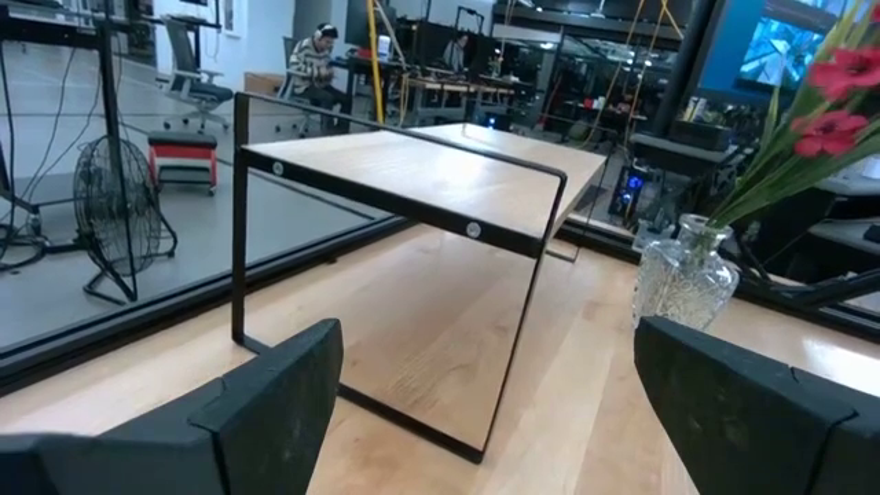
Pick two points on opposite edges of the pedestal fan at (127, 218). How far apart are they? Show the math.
Physical span ≈ 31.8 cm
Endpoints: (77, 224), (161, 215)
Apparent span = √((161 - 77)² + (224 - 215)²) = 84 px
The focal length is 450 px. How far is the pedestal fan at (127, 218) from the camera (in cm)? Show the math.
Depth = focal length × physical span / apparent span = 450 × 31.8 / 84 = 170.4 cm
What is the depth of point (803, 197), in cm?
82.9
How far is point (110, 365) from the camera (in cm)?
28.5
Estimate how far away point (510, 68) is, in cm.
390.6
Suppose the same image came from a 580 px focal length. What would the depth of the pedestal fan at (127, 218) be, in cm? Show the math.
Depth = focal length × physical span / apparent span = 580 × 31.8 / 84 = 219.6 cm
